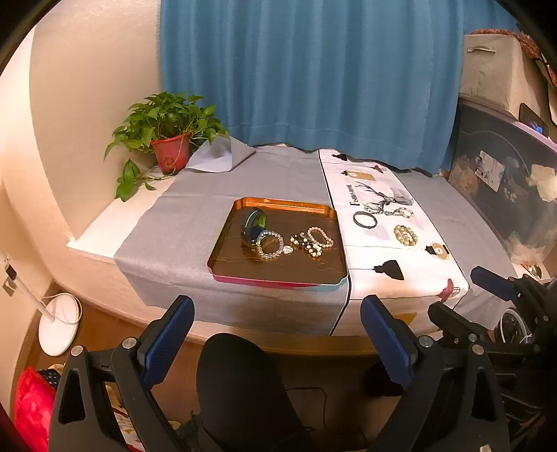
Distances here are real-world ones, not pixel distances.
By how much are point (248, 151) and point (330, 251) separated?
561mm

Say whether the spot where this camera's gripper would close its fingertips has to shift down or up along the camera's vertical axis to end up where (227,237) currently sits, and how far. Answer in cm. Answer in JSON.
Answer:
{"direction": "up", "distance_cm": 3.1}

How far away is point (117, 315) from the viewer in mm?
751

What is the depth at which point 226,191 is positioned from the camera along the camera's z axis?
1.980ft

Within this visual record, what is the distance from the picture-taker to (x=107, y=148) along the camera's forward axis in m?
0.476

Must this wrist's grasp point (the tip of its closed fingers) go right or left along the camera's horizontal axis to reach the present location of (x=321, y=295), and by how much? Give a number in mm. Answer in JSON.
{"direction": "right", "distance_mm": 79}

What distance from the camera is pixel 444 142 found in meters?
0.657

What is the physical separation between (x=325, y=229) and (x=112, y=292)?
733 millimetres

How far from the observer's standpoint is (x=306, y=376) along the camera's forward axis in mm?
674

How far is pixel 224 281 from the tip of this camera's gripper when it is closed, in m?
0.256

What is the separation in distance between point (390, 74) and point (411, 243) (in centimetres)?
65.1

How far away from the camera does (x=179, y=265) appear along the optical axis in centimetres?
38.8

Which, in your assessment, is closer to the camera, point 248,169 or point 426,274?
point 426,274

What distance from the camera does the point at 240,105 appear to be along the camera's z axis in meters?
0.752

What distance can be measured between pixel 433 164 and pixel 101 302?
1.639 meters

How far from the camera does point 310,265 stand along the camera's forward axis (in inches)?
15.73

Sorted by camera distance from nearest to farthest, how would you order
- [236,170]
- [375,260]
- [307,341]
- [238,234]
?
[375,260] → [238,234] → [307,341] → [236,170]

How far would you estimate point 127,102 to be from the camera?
1.674 feet

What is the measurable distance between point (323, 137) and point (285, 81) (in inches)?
11.45

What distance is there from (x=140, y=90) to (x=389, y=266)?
986 mm

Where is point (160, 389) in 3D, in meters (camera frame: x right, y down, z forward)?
(-0.458, 0.602, 0.587)

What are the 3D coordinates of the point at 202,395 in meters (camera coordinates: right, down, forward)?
(-0.104, 0.221, 0.224)

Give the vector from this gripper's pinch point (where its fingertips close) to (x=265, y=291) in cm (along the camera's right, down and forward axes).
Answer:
(-2.0, 6.3, 23.9)

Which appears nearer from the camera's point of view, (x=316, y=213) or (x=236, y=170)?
(x=316, y=213)

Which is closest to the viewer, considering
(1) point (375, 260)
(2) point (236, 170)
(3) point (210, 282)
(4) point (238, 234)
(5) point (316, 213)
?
(3) point (210, 282)

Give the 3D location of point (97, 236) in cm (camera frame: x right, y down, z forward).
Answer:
(-50.3, 0.1, 44.3)
